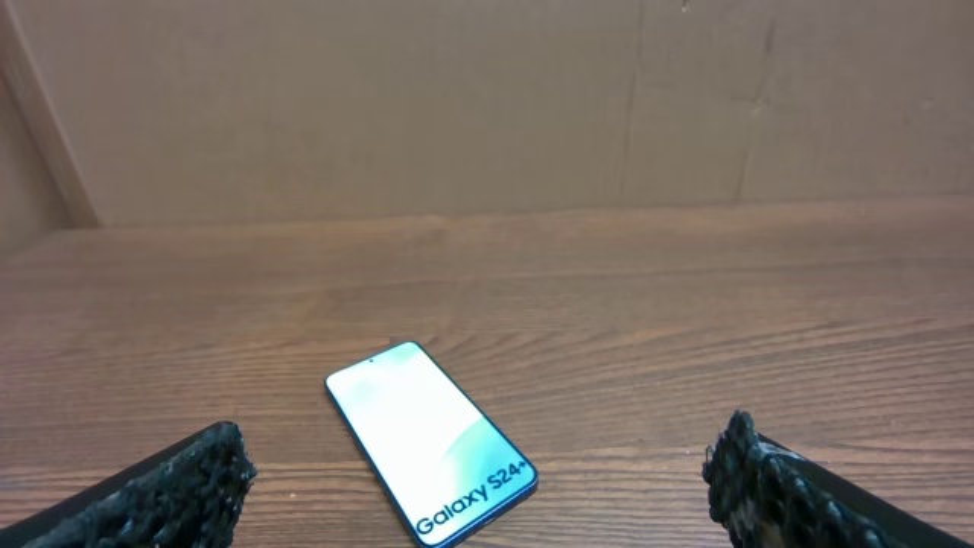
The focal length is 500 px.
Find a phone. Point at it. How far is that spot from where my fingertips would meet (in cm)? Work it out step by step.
Where the fingertips would meet: at (483, 450), depth: about 9.5 cm
Phone: at (454, 472), depth: about 27.8 cm
Ahead = object depth - fingertip depth = 27.8 - 9.5 = 18.3 cm
Right of the fingertips: about -1.9 cm
Down from the fingertips: about 7.7 cm
Total distance = sqrt(ahead^2 + right^2 + down^2) = sqrt(18.3^2 + (-1.9)^2 + 7.7^2) = 19.9 cm
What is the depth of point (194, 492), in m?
0.08
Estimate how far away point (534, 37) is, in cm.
52.8
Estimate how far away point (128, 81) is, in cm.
54.1
